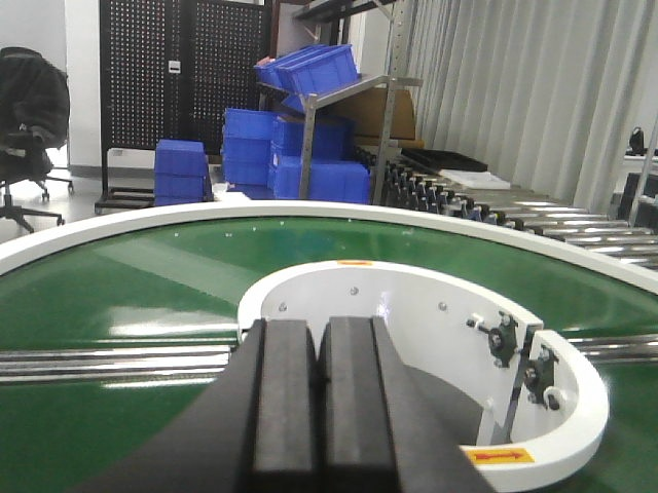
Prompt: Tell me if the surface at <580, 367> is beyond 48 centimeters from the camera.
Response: yes

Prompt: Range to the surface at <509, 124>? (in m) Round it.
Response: ~3.01 meters

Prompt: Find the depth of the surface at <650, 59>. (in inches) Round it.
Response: ~88 inches

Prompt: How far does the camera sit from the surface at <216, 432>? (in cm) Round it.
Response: ~8 centimeters

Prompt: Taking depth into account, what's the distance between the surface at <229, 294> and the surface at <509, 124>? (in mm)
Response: ~2470 millimeters

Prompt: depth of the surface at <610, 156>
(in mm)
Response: ~2387 millimeters

